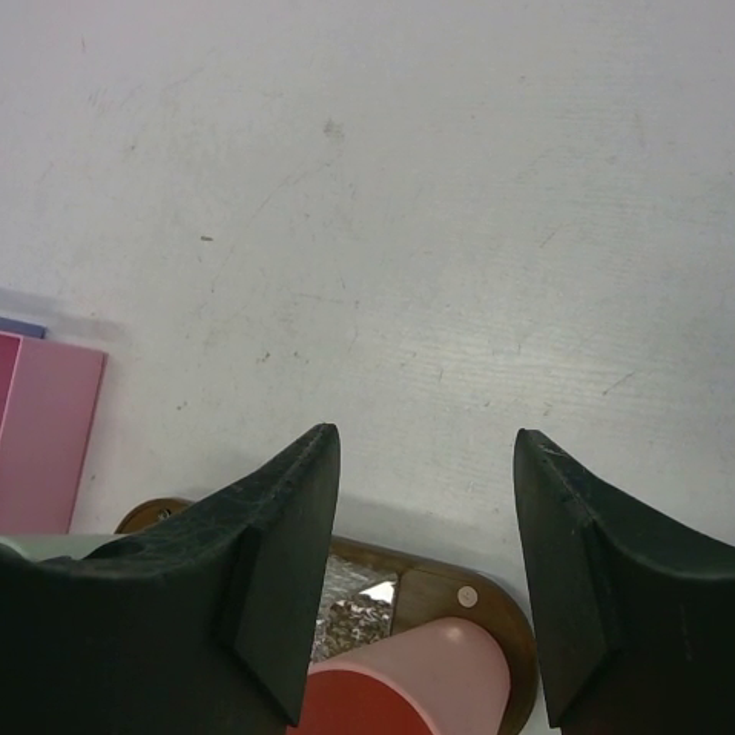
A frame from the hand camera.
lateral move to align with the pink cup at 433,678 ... 0.2 centimeters right.
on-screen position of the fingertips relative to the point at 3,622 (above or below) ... Above.
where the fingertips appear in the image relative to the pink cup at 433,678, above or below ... Above.
